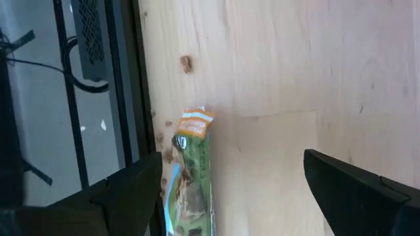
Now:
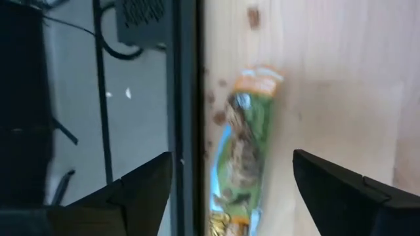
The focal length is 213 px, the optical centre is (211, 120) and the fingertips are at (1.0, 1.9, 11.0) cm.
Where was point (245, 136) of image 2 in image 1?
[187, 175]
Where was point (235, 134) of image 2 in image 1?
[180, 173]
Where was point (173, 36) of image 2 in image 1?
[114, 77]
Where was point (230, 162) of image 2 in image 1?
[178, 200]
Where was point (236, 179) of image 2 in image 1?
[185, 216]
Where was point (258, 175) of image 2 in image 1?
[205, 210]
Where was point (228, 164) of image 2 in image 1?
[176, 203]
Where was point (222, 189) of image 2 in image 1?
[175, 226]
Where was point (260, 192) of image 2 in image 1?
[211, 225]
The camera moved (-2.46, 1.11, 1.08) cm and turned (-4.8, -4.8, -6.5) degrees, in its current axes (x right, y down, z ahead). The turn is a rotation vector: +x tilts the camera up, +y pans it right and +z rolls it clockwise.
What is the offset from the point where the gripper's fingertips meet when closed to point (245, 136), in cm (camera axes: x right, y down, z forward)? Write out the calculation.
Match in image 1: (187, 175)
Lens distortion: small
Without the rotation = (187, 175) rotated by (4.8, 4.8, 6.5) degrees = (200, 154)
Shift in x = 200 - 245 = -45 px
Pixels from centre = 200 - 211 = -11 px
Depth = (focal length * move right - pixels from centre * move ahead) / shift = (213 * (-2.46) - (-11) * 1.08) / (-45) = (-523.98 - (-11.88)) / (-45) = -512.1 / (-45) = 11.4 cm
Right of the camera = (x - centre x) * depth / focal length = (245 - 211) * 11.4 / 213 = 1.8 cm
Down from the camera = (y - centre y) * depth / focal length = (136 - 120) * 11.4 / 213 = 0.9 cm
From the fingertips = (right, down, depth) - fingertips = (1.8, 0.9, 11.4) - (1.0, 1.9, 11.0) = (0.8, -1.0, 0.4) cm
Would the fingertips close on that exact spot? maybe
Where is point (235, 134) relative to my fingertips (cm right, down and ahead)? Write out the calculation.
Match in image 1: (180, 173)
Lens distortion: small
Without the rotation = (180, 173) rotated by (4.8, 4.8, 6.5) degrees = (194, 151)
Shift in x = 194 - 235 = -41 px
Pixels from centre = 194 - 211 = -17 px
Depth = (focal length * move right - pixels from centre * move ahead) / shift = (213 * (-2.46) - (-17) * 1.08) / (-41) = (-523.98 - (-18.36)) / (-41) = -505.62 / (-41) = 12.3 cm
Right of the camera = (x - centre x) * depth / focal length = (235 - 211) * 12.3 / 213 = 1.4 cm
Down from the camera = (y - centre y) * depth / focal length = (134 - 120) * 12.3 / 213 = 0.8 cm
From the fingertips = (right, down, depth) - fingertips = (1.4, 0.8, 12.3) - (1.0, 1.9, 11.0) = (0.4, -1.1, 1.3) cm
Would the fingertips close on that exact spot? no
